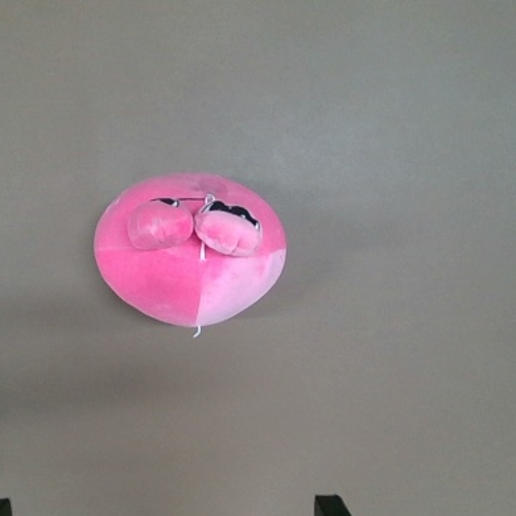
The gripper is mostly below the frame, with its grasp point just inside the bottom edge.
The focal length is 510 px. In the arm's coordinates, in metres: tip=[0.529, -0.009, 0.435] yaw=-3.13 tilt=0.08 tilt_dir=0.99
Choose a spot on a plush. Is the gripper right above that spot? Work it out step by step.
Plush: at (190, 247)
Spot straight below the gripper: (199, 320)
Gap right in the picture ~ -0.004 m
Gap up in the picture ~ 0.069 m
Picture right, in the arm's axes = (cos(yaw), sin(yaw)) = (cos(-3.13), sin(-3.13)) = (-1.000, -0.012)
Picture up, in the arm's axes = (-sin(yaw), cos(yaw)) = (0.012, -1.000)
Move = gap right * picture right + gap up * picture up = -0.004 * (-1.000, -0.012) + 0.069 * (0.012, -1.000) = (0.005, -0.069) m
Goal = tip + move = (0.529, -0.009) + (0.005, -0.069) = (0.534, -0.078) m
Distance to move = sqrt(0.005**2 + (-0.069)**2) = 0.069 m
Lined up (within 0.02 m)? 0.069 >= 0.02, so no
